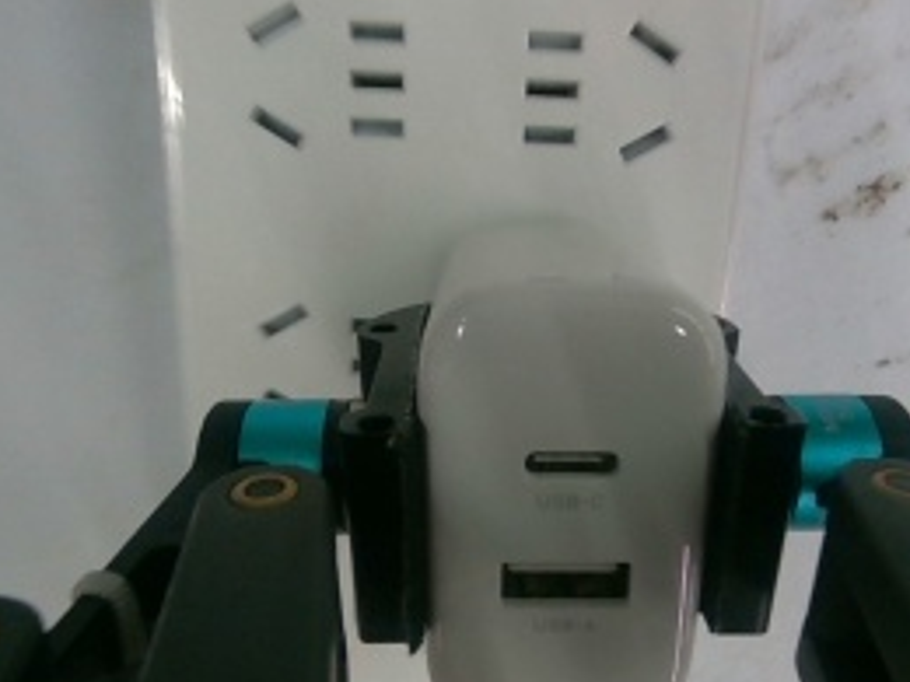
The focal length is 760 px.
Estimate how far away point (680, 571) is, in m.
0.089
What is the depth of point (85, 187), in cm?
13.9
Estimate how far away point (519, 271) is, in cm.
8.4
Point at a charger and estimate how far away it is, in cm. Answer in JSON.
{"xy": [561, 519], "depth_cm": 8.6}
